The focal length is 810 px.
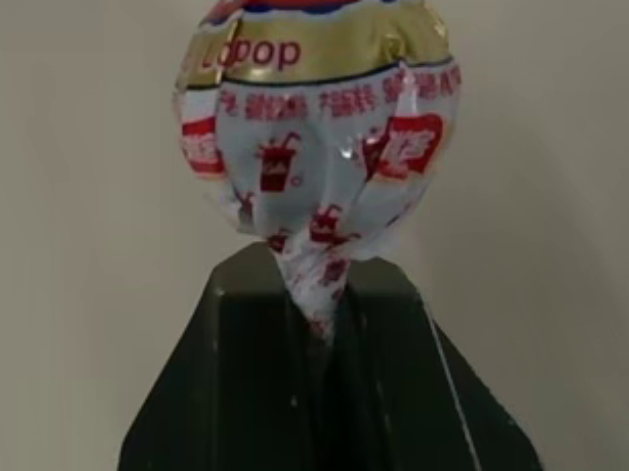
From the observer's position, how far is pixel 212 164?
0.253ft

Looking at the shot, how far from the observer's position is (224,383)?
0.07m

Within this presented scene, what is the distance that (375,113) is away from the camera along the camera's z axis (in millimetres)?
75

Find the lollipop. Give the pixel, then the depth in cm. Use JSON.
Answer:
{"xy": [318, 115], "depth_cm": 7.4}

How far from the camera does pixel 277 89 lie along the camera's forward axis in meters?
0.07

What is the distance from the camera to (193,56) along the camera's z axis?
8.0 cm

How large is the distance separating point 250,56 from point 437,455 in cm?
3.9

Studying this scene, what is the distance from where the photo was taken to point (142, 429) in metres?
0.07

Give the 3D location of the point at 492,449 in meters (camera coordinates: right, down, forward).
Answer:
(0.014, 0.017, 0.067)

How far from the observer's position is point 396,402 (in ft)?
0.22

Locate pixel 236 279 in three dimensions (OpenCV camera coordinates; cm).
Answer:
(-0.8, 0.4, 7.9)

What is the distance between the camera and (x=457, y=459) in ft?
0.21
